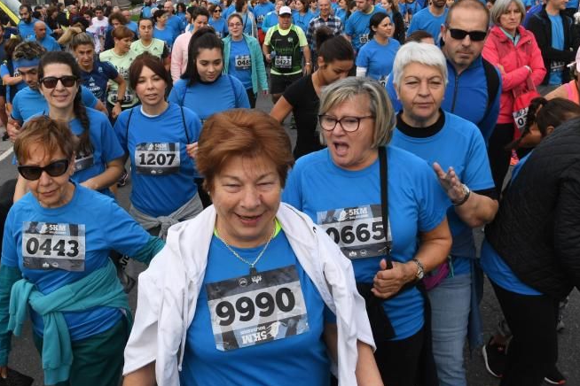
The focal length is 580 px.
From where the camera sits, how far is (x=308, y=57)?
9.25 metres

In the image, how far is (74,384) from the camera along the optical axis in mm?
2683

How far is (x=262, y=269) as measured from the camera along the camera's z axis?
6.18 ft

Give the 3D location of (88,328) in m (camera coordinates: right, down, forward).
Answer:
(-0.92, 0.62, 2.65)

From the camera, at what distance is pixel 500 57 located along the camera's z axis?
4974 millimetres

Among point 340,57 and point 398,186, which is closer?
point 398,186

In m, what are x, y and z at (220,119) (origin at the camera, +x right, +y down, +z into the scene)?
(-0.22, -0.23, 1.85)

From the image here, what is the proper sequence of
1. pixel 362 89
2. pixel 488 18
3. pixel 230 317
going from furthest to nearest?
pixel 488 18, pixel 362 89, pixel 230 317

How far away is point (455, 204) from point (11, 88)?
7.24m

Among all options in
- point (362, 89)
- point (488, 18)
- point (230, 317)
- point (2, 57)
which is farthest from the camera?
point (2, 57)

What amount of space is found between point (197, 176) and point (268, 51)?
5904mm

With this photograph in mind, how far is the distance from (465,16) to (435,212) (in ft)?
5.43

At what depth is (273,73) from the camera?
9.37 metres

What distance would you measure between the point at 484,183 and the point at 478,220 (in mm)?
181

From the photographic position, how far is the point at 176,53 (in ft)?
27.5

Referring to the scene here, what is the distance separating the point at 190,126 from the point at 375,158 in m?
1.95

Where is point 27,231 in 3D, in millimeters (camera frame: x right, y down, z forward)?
(-1197, 176, 2593)

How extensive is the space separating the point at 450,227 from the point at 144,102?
2.22 meters

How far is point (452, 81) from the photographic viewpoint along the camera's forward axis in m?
3.76

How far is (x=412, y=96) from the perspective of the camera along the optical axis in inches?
109

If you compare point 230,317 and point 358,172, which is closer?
point 230,317

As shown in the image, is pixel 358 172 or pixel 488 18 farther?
pixel 488 18

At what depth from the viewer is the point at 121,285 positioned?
287cm
